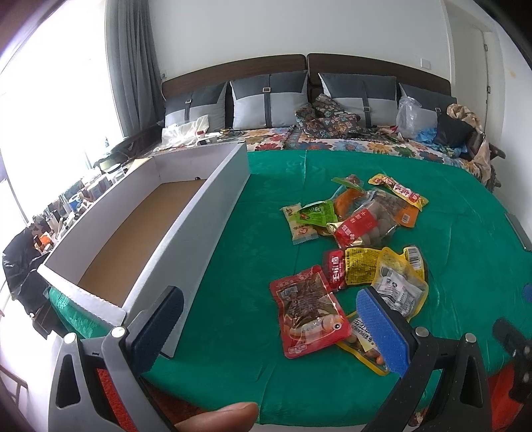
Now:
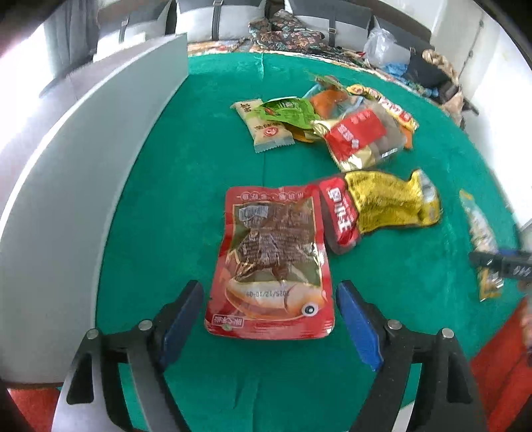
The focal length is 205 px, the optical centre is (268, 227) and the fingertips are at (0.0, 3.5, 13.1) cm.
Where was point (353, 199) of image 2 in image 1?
[345, 264]
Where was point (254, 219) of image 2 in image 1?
[291, 295]
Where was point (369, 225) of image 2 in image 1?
[355, 280]
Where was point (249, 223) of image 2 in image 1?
[289, 297]
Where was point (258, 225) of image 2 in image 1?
[295, 297]
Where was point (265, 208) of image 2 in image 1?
[295, 287]
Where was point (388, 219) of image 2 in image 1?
[372, 279]
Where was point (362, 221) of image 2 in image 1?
[350, 278]
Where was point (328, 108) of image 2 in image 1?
[346, 206]
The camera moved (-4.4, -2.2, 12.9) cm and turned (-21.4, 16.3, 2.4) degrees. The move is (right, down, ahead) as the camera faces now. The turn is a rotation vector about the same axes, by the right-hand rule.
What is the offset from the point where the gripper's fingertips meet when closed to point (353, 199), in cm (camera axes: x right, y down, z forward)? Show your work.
In image 1: (345, 264)
Lens distortion: small
Corrected for the turn = (345, 264) rotated by (21.4, -16.3, -2.4) degrees = (283, 184)
Disparity in x = 283 - 353 = -70 px
Pixels from centre = 283 - 268 = 15 px
Depth = (focal length * move right - pixels from centre * move ahead) / disparity = (205 * (-4.4) - 15 * 12.9) / (-70) = (-902 - 193.5) / (-70) = -1095.5 / (-70) = 15.7 cm
Right of the camera ~ 7.0 cm
Down from the camera ~ -2.3 cm
Offset = (right, down, depth) - fingertips = (7.0, -2.3, 15.7) - (0.0, 3.5, 13.1) = (7.0, -5.8, 2.6) cm
Between the fingers? no
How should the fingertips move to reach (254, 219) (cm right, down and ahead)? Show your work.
In image 1: (291, 295)
Lens distortion: too large to triangulate
Depth ~ 15.4 cm
Right of the camera = (x - centre x) * depth / focal length = (254 - 268) * 15.4 / 205 = -1.1 cm
Down from the camera = (y - centre y) * depth / focal length = (219 - 227) * 15.4 / 205 = -0.6 cm
Offset = (right, down, depth) - fingertips = (-1.1, -0.6, 15.4) - (0.0, 3.5, 13.1) = (-1.1, -4.1, 2.3) cm
Between the fingers? no
